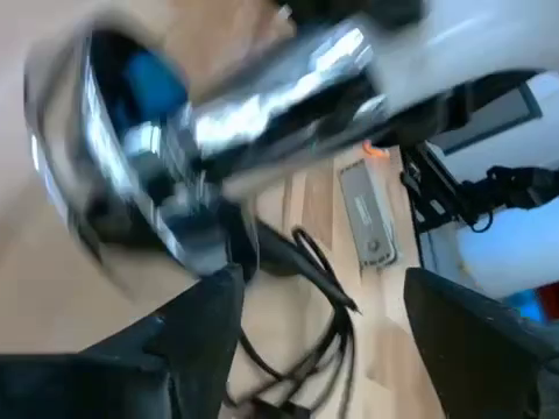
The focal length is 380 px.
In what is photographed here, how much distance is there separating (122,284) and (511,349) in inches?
7.24

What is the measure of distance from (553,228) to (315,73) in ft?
7.219

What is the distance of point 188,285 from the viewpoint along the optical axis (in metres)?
0.229

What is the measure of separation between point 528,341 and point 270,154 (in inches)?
3.44

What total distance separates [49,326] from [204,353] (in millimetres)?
131

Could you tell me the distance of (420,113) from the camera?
131 millimetres

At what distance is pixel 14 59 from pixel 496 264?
2.213 metres

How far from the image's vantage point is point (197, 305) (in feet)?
0.246

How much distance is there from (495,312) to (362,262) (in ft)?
1.073

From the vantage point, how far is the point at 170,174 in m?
0.119

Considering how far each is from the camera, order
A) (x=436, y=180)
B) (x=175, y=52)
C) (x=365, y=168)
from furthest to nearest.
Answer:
(x=436, y=180)
(x=365, y=168)
(x=175, y=52)

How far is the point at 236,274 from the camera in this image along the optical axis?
95 mm

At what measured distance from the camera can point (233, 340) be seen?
0.297 ft

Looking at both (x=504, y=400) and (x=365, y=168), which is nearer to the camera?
(x=504, y=400)

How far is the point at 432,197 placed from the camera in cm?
74.9

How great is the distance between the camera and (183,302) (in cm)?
7.7

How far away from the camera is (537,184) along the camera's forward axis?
685 mm

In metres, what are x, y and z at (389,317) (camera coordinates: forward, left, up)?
(0.389, -0.114, -0.112)

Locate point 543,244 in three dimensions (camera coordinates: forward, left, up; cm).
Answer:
(185.8, -131.7, -17.7)

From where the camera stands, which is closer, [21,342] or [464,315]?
[464,315]

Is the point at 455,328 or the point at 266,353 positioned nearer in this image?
the point at 455,328

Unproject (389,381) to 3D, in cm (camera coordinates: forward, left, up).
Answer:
(33.7, -9.9, -15.5)

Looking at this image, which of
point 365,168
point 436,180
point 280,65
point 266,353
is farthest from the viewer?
point 436,180
